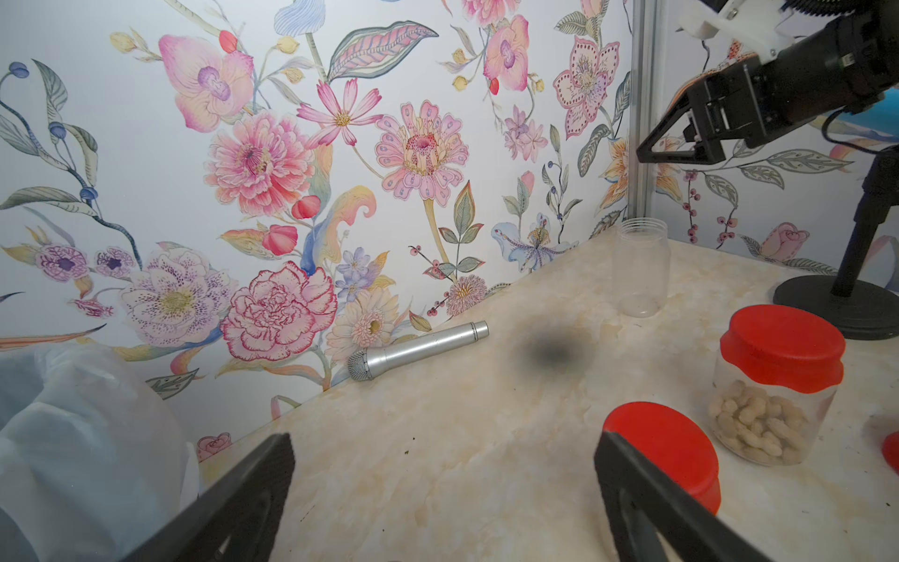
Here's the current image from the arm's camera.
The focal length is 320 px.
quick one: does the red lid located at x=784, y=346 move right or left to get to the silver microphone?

left

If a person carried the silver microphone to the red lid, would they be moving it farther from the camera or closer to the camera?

closer

